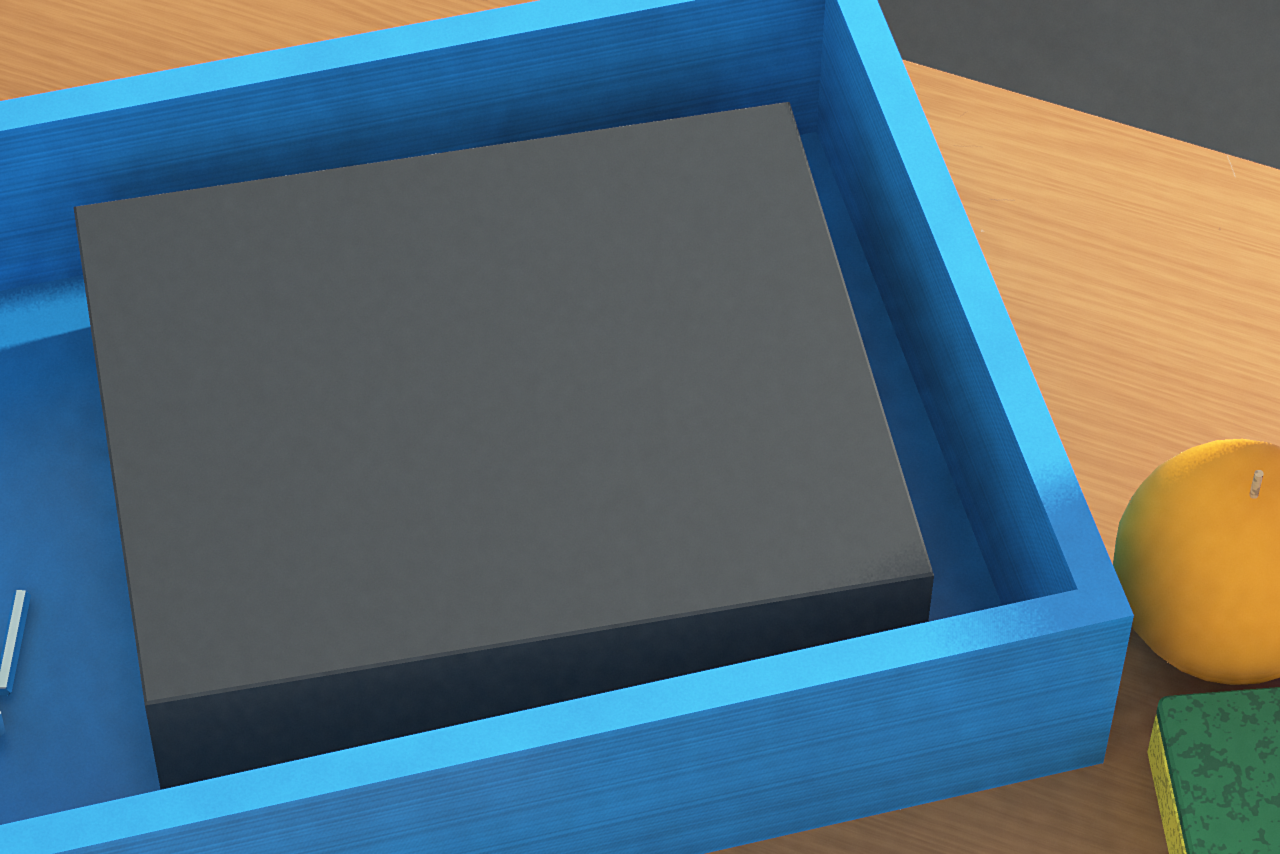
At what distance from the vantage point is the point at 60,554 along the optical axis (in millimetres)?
1075

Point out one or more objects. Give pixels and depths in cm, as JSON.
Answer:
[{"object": "box", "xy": [486, 435], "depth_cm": 103.2}]

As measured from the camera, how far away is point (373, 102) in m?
1.112

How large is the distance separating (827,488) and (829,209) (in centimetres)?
16.2

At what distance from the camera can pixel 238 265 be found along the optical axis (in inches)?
42.07

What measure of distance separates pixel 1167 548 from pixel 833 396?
0.104 m

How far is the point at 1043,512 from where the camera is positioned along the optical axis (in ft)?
3.286

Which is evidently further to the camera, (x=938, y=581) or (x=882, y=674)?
(x=938, y=581)

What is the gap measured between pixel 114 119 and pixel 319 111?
6.3cm

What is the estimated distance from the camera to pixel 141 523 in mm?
1012

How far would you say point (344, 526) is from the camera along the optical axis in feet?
3.321

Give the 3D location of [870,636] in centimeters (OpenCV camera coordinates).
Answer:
(6.2, 5.6, 97.4)

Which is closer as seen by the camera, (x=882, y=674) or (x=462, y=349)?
(x=882, y=674)

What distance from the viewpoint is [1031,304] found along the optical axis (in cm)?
113.9

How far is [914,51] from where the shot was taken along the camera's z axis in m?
2.447

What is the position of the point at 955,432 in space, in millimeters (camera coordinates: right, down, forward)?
(93, 2, 1079)

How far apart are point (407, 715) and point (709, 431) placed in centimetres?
11.8
